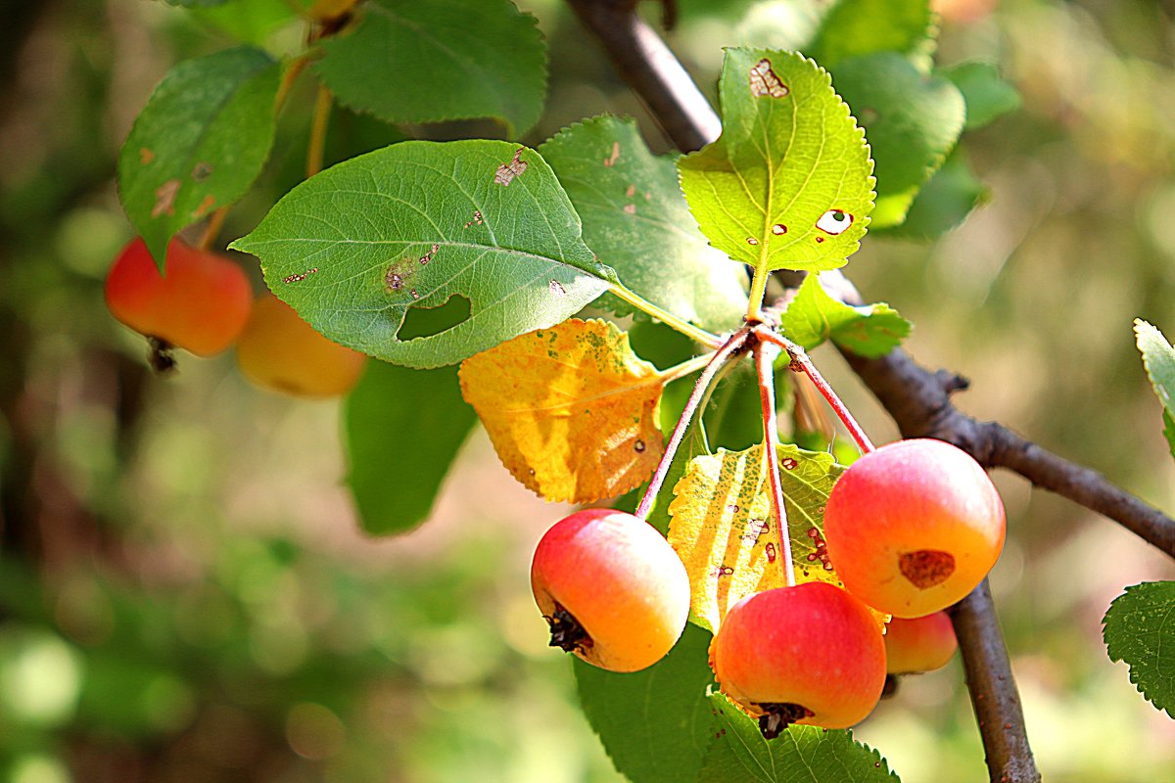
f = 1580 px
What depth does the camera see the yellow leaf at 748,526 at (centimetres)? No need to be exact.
24 centimetres
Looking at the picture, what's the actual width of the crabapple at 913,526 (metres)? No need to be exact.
0.02 metres
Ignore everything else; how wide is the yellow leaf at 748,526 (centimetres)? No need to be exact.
3 centimetres
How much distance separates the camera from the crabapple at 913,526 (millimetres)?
205 millimetres
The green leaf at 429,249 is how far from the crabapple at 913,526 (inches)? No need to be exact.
3 inches
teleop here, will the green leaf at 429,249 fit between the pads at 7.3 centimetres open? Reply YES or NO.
YES
